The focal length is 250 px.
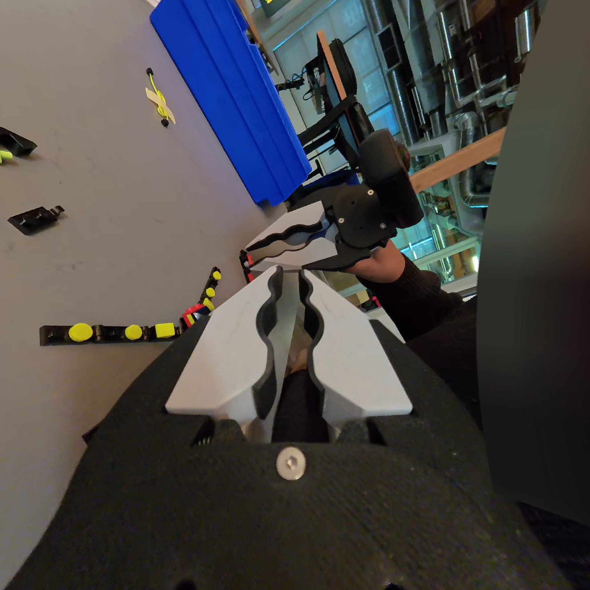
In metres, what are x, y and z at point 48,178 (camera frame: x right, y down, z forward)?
(-0.131, -0.062, 0.132)

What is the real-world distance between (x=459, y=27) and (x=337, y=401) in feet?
17.006

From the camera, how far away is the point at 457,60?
11.241ft

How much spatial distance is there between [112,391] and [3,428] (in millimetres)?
37

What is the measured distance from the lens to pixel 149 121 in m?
0.239

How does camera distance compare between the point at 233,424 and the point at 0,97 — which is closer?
the point at 233,424

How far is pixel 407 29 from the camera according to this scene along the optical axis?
12.803ft

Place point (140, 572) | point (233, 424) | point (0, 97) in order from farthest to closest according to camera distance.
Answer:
1. point (0, 97)
2. point (233, 424)
3. point (140, 572)

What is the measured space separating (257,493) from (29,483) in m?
0.098

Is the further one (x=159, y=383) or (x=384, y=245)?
(x=384, y=245)

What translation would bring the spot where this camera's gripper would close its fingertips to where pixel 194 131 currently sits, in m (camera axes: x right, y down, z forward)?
(-0.131, -0.199, 0.169)

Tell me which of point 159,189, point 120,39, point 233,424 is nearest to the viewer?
point 233,424

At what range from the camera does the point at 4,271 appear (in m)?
0.102

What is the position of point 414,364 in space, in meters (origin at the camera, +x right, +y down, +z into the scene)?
(0.037, 0.022, 0.077)

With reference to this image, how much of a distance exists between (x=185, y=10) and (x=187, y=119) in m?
0.140

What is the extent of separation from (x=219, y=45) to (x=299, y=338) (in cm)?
89.9

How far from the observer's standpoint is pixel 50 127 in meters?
0.144

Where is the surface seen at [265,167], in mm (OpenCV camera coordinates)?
(-47, -203, 396)

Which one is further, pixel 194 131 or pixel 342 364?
pixel 194 131

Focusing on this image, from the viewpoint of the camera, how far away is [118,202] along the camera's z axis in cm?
16.7

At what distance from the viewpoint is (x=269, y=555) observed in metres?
0.039

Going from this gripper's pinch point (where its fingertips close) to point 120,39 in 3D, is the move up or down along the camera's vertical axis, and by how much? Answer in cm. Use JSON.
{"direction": "up", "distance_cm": 24.1}

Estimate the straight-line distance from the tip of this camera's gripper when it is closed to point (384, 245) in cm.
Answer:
13.9

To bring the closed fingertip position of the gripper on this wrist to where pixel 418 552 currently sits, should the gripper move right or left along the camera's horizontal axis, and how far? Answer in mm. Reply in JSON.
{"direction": "right", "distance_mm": 20}

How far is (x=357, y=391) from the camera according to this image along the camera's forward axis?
0.069 metres

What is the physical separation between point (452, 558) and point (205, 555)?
3.9 centimetres

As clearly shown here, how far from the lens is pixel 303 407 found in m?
0.246
